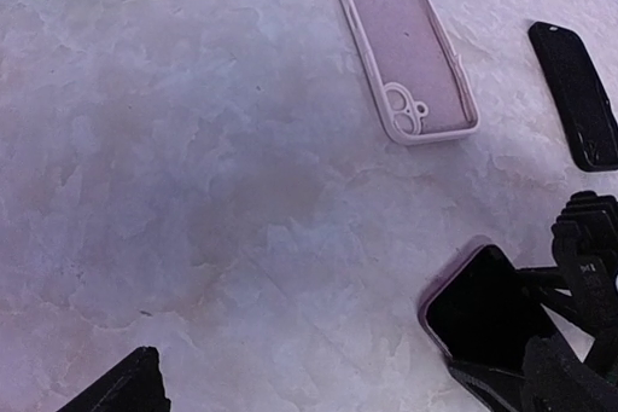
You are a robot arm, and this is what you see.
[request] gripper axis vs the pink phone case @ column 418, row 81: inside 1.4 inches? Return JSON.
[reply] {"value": false}
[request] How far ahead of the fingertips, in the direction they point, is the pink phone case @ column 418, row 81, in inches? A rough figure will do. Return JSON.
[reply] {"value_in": 9}
